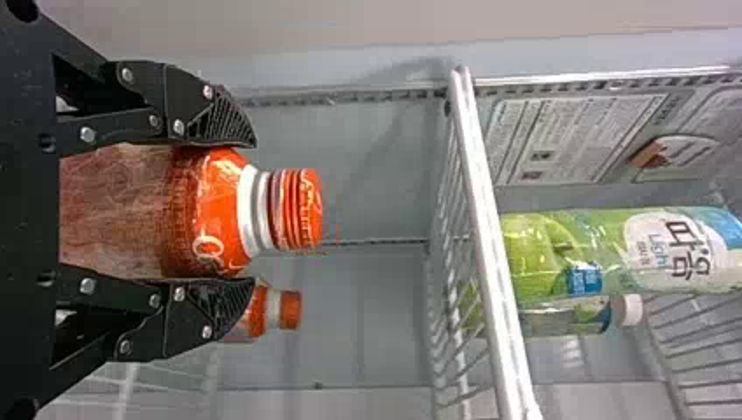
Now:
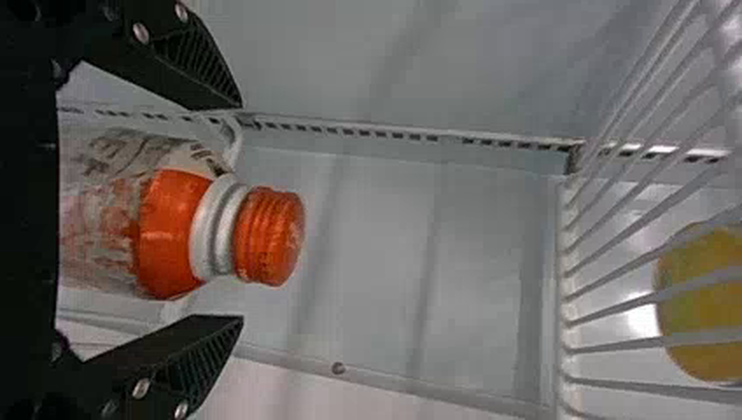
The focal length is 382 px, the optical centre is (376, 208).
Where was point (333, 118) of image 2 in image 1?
hidden
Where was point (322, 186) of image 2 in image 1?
[291, 278]
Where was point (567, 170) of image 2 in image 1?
[426, 253]
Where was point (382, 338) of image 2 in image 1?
[340, 363]
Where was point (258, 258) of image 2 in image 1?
[290, 322]
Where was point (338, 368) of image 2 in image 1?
[318, 385]
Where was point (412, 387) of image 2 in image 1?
[360, 387]
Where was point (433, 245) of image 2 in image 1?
[361, 304]
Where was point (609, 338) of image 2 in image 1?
[458, 338]
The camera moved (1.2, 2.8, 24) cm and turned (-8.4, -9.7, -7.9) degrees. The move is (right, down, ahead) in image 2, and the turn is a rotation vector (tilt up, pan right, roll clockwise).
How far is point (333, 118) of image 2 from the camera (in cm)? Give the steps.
In image 1: hidden, so can't triangulate
Depth by eye ≈ 30.5 cm
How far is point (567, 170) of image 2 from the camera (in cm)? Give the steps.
In image 1: (426, 253)
Lens distortion: small
Corrected for the turn = (426, 253) rotated by (8.4, 9.7, 7.9) degrees = (490, 209)
Shift in x = 490 - 567 = -77 px
Pixels from centre = 490 - 376 = 114 px
Depth = (focal length × move right - pixels from centre × move ahead) / shift = (382 × 1.2 - 114 × 24) / (-77) = (458.4 - 2736) / (-77) = -2277.6 / (-77) = 29.6 cm
